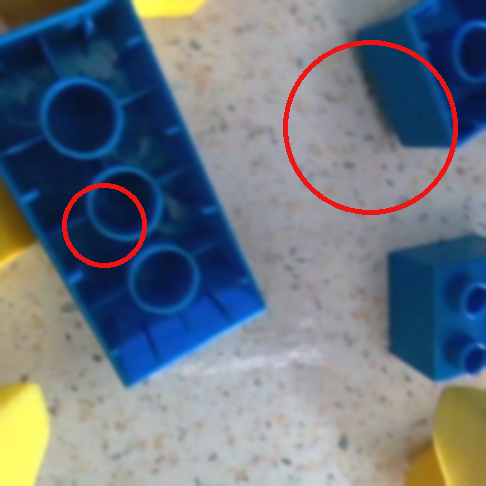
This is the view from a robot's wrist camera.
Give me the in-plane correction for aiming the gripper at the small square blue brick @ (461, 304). Needs 54 mm to the right and 6 mm up to point at the small square blue brick @ (461, 304).
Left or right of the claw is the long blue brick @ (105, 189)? Left, as far as I can tell.
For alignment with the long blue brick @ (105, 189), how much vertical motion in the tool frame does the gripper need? It's 41 mm up.
